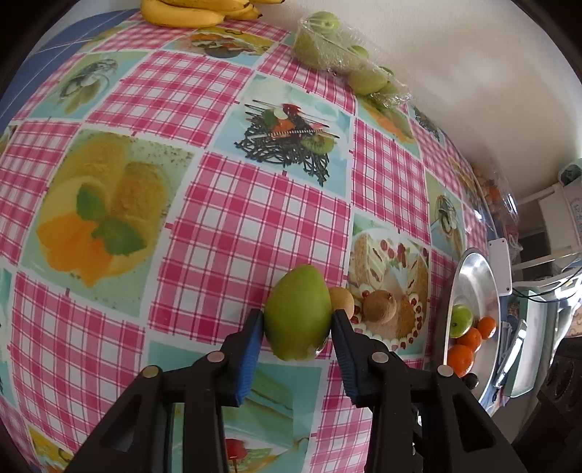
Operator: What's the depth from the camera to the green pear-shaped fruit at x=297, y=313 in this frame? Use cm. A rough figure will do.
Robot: 11 centimeters
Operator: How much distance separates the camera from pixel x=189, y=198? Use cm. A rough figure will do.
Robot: 13 centimeters
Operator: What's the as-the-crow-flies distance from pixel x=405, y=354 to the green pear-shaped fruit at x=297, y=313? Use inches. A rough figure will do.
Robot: 5 inches
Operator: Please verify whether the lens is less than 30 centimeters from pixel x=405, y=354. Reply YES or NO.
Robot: YES
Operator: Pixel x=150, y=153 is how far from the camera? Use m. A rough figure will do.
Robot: 0.12 meters
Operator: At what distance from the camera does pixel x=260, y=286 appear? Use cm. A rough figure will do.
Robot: 14 centimeters
